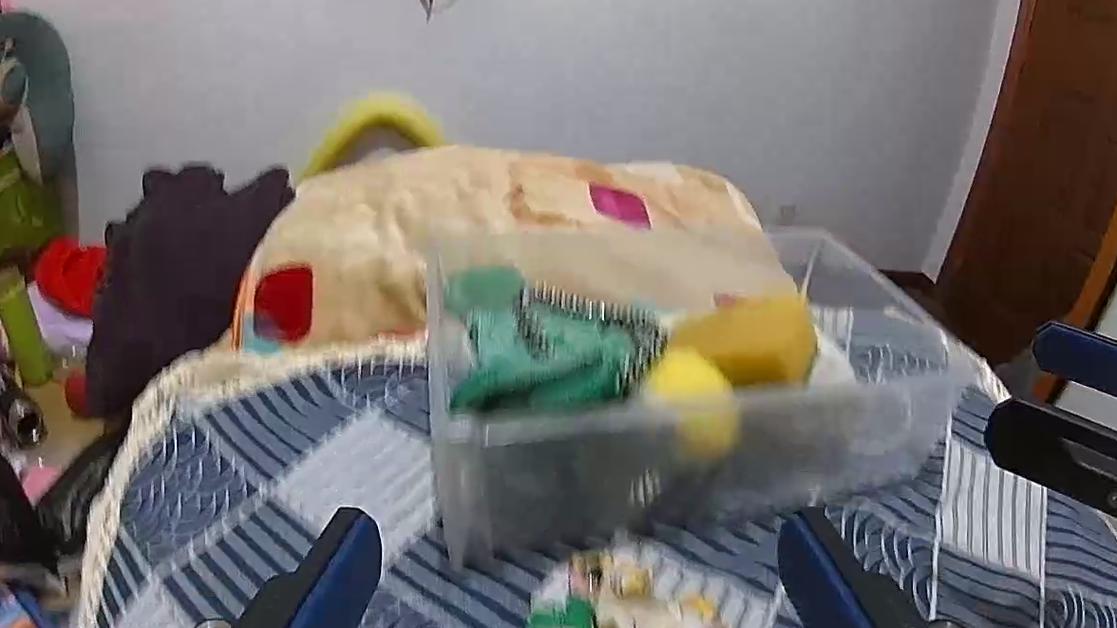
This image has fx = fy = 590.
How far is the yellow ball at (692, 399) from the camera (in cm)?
23.7
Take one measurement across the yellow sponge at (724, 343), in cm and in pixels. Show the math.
Physical span ≈ 6.5 cm
Edge pixels: (670, 346), (816, 338)
Span in pixels = √((816 − 670)² + (346 − 338)²) = 146 px
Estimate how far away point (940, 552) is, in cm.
24.0
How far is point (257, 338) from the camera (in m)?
0.551
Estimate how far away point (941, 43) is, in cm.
160.4
